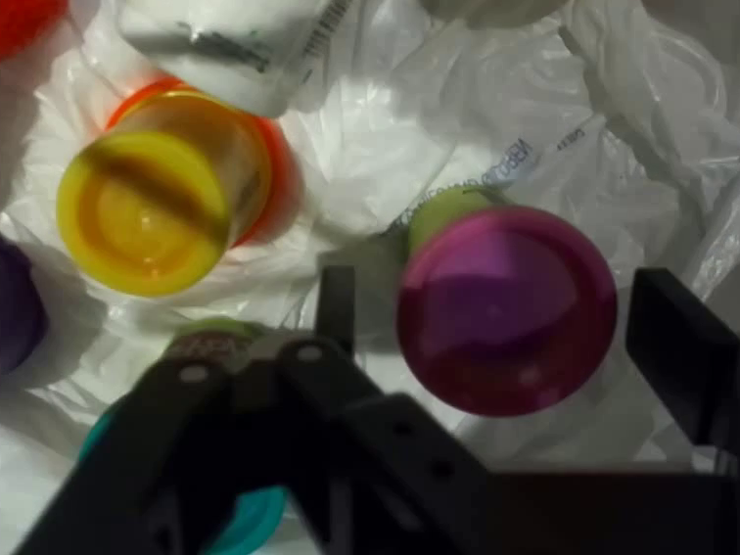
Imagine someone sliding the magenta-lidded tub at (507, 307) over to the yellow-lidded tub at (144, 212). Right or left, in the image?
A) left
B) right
A
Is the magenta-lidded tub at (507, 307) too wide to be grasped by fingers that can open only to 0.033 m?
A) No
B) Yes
B
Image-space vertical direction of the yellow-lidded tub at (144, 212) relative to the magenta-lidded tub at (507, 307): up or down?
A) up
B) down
A
